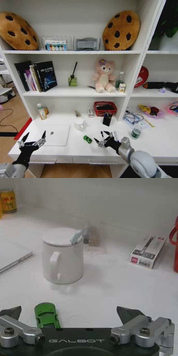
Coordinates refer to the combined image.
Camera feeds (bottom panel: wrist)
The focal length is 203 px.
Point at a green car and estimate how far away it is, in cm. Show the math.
Location: (47, 315)
Opposite edges: (36, 318), (56, 314)
Size in pixels = √((56 - 36)² + (318 - 314)²) = 20 px
Physical size ≈ 3.5 cm
Distance = focal length · physical size / size in pixels = 203 · 3.5 / 20 = 35.5 cm
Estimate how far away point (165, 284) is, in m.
0.43
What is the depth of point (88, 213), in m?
0.73
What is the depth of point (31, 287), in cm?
42.7
